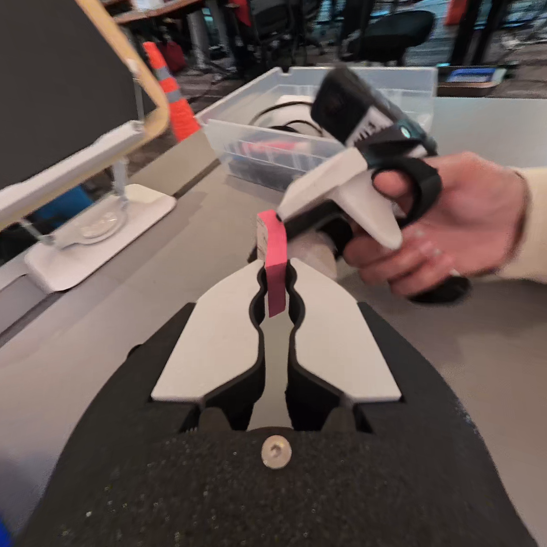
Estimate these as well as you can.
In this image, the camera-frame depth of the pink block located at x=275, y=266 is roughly 0.11 m.
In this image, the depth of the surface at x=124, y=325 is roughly 0.30 m.
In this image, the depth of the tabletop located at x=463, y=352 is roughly 0.21 m.
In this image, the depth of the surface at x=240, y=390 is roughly 0.07 m.
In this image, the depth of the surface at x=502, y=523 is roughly 0.04 m.
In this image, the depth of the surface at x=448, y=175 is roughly 0.16 m.
